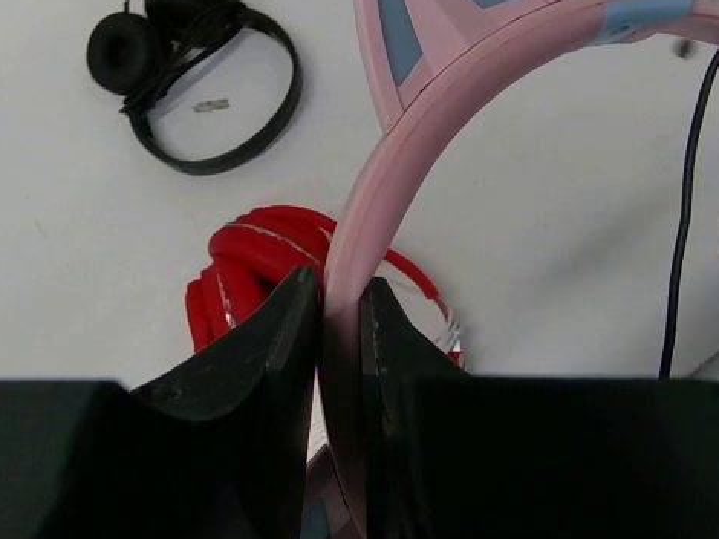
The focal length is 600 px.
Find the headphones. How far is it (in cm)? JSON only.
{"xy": [139, 54], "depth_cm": 47.9}
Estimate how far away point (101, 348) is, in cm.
45.8
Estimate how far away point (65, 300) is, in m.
0.474
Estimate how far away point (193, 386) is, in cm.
7.9
